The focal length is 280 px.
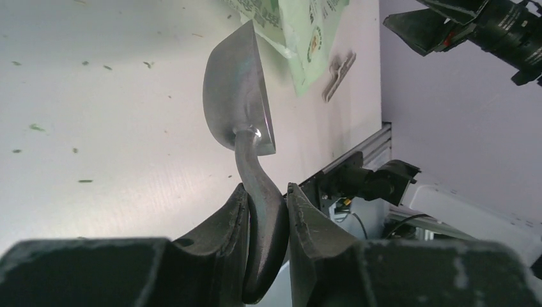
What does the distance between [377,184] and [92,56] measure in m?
0.475

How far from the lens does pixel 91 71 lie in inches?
9.64

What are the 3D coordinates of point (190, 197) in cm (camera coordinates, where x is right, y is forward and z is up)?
(-10.0, 33.7, -5.2)

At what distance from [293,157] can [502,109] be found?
0.530 meters

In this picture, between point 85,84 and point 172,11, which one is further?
point 172,11

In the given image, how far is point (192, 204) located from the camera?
34.0 cm

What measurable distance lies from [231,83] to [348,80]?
1.616 ft

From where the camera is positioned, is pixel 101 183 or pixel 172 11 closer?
pixel 101 183

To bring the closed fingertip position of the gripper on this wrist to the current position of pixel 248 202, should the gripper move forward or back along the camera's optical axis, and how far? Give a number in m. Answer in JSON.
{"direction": "back", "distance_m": 0.034}

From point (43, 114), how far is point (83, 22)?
0.086m

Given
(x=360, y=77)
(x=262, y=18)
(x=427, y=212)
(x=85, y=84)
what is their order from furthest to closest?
(x=360, y=77), (x=427, y=212), (x=262, y=18), (x=85, y=84)

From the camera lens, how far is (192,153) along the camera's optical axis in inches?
13.04

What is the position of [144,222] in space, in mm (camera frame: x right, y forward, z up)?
(-139, 297, -74)

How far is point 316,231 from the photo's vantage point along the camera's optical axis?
8.0 centimetres

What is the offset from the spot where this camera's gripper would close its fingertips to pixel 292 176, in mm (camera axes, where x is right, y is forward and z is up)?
(37, 337, -20)

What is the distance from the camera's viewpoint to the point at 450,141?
727 mm

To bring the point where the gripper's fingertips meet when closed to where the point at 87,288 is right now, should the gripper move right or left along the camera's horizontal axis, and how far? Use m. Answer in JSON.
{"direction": "left", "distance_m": 0.019}

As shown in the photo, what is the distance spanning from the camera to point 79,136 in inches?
9.60

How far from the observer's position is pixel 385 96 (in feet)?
2.618

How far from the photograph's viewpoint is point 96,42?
0.804ft

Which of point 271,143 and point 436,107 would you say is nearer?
point 271,143

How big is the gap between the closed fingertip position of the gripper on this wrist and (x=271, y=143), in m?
0.032

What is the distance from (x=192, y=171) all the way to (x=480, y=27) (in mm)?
398

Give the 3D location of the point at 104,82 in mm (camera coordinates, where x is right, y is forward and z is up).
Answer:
(-156, 253, 67)

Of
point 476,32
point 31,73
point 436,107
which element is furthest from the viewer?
point 436,107

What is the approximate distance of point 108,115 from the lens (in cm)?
25.9
